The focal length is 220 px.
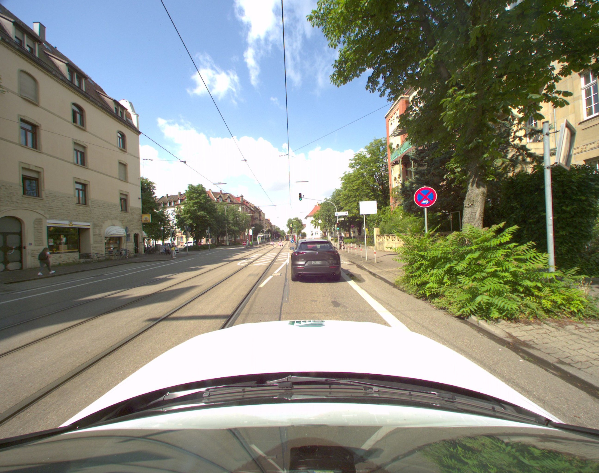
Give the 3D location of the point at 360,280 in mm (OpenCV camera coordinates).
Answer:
(2081, 1620, 8210)

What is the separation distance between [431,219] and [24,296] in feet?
65.3

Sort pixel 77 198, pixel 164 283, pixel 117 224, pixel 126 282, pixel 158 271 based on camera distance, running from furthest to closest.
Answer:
pixel 117 224 > pixel 77 198 > pixel 158 271 > pixel 126 282 > pixel 164 283

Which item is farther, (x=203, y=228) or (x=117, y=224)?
(x=203, y=228)

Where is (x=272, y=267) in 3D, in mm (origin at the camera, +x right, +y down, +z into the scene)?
(-1628, 1664, 11675)

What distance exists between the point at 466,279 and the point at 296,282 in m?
4.70

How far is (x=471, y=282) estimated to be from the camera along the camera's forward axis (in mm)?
4188

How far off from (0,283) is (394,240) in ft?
72.9

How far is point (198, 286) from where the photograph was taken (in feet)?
24.9

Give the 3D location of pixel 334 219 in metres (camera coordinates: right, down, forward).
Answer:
(6.14, -3.19, 45.38)

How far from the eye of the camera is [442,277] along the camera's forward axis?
511 cm

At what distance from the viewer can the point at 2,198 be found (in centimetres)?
1434

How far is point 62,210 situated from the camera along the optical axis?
18.1 meters

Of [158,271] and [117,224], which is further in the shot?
[117,224]

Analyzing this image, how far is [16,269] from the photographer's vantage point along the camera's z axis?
49.4ft

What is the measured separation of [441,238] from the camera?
5.96 meters

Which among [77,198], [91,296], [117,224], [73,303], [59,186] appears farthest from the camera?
[117,224]

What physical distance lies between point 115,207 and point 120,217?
1105 mm

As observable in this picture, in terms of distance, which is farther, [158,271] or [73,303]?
[158,271]

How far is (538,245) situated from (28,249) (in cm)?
2766

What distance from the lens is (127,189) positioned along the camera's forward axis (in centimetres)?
2566

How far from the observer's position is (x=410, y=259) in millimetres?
6024

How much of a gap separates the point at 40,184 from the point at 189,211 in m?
26.8
